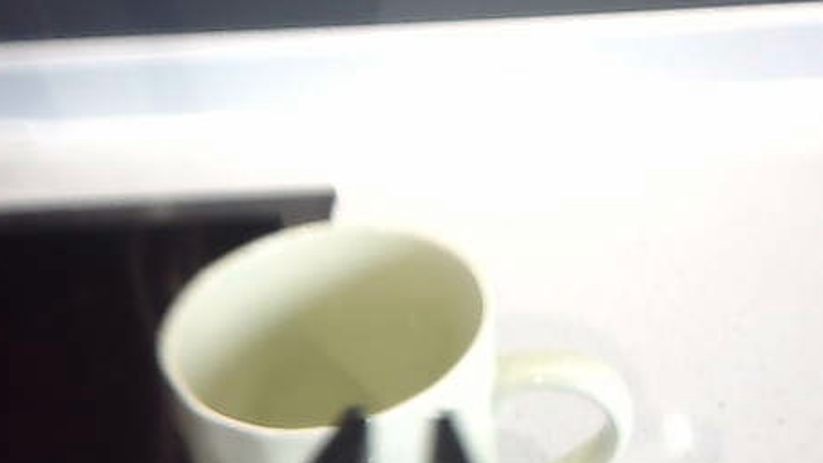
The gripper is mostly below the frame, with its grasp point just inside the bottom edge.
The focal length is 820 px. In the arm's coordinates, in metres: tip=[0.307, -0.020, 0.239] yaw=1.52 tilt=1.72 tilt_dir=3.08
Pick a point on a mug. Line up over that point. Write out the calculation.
Mug: pixel (328, 344)
Where the gripper would land: below the image
Error right in the image ≈ -0.045 m
Error up in the image ≈ 0.135 m
Image right, in the arm's axes = (cos(yaw), sin(yaw)) = (cos(1.52), sin(1.52)) = (0.051, 0.999)
Image up, in the arm's axes = (-sin(yaw), cos(yaw)) = (-0.999, 0.051)
Move = error right * image right + error up * image up = -0.045 * (0.051, 0.999) + 0.135 * (-0.999, 0.051) = (-0.137, -0.038) m
Goal = tip + move = (0.307, -0.020) + (-0.137, -0.038) = (0.170, -0.058) m
Distance to move = sqrt((-0.137)^2 + (-0.038)^2) = 0.142 m
Lined up before the move (within 0.02 m)? 0.142 >= 0.02, so no
